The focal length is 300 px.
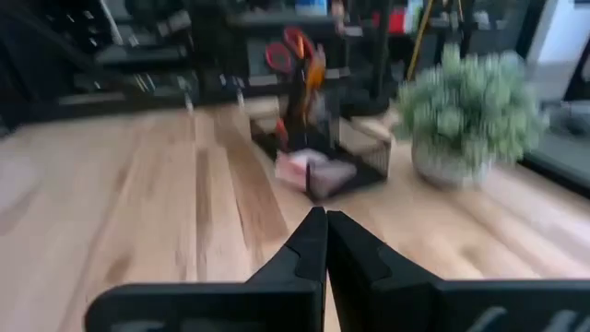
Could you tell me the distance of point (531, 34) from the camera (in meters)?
4.262

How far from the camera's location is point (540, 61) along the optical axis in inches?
167.59

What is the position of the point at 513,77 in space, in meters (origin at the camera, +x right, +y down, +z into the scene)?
(0.210, -0.089, 0.294)

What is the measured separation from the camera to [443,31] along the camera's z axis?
2.486 metres

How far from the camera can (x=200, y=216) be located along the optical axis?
0.314 meters

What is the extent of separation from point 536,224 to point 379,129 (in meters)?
0.266

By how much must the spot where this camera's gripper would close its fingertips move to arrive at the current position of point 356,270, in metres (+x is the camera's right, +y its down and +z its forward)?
(0.002, 0.004, -0.042)

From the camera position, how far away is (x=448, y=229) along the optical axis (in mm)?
291

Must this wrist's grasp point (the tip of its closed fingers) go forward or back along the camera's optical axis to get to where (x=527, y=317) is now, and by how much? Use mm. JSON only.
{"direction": "back", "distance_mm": 72}

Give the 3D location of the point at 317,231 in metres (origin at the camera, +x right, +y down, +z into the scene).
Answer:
(0.004, 0.018, 0.083)

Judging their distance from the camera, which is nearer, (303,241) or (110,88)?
(303,241)

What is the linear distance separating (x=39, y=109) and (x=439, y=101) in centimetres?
69.6

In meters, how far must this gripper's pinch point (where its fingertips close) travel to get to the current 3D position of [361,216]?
0.209

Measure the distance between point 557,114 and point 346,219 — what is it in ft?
11.581

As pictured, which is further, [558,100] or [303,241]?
[558,100]

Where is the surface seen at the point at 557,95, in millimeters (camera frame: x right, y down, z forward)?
(2750, -784, 3193)

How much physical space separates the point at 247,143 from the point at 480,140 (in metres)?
0.317

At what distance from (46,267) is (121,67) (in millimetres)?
706

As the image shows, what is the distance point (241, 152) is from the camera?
44.2 centimetres

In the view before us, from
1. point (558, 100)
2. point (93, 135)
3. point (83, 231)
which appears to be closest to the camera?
point (83, 231)

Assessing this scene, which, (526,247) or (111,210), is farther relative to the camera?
(111,210)

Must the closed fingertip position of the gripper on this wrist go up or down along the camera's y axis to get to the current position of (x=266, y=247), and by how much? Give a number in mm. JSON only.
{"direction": "down", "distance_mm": 54}

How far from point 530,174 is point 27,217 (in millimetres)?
586

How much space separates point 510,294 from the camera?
36 millimetres

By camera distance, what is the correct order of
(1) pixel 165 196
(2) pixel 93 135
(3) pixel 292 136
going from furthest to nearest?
(2) pixel 93 135, (3) pixel 292 136, (1) pixel 165 196

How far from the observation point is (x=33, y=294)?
233 mm

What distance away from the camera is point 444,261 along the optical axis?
10.08 inches
